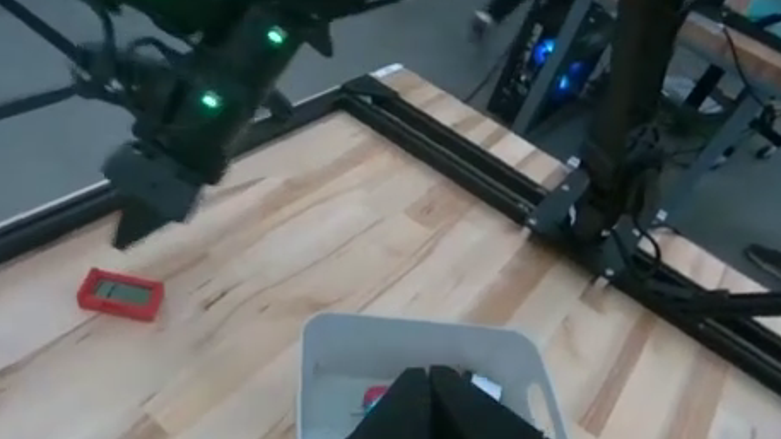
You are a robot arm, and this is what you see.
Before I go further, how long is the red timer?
68 millimetres.
